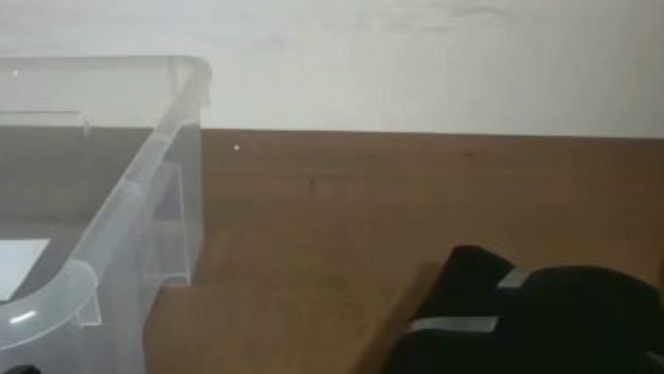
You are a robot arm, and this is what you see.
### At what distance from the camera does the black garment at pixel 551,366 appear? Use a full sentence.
The black garment at pixel 551,366 sits 26.1 cm from the camera.

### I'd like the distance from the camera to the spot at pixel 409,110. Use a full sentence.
Looking through the camera, the spot at pixel 409,110 is about 61.3 cm away.

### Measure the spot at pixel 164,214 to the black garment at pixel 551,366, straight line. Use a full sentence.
Measured in 3D, the distance from the spot at pixel 164,214 to the black garment at pixel 551,366 is 23.0 cm.

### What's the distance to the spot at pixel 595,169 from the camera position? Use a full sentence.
The estimated depth of the spot at pixel 595,169 from the camera is 55.2 cm.

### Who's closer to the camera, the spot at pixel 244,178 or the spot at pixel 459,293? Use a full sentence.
Checking the spot at pixel 244,178 against the spot at pixel 459,293, the one with less depth is the spot at pixel 459,293.

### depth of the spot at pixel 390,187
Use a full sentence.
The distance between the lens and the spot at pixel 390,187 is 52.2 cm.

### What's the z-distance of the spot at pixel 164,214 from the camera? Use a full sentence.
Along the camera's viewing axis, the spot at pixel 164,214 is 34.4 cm out.

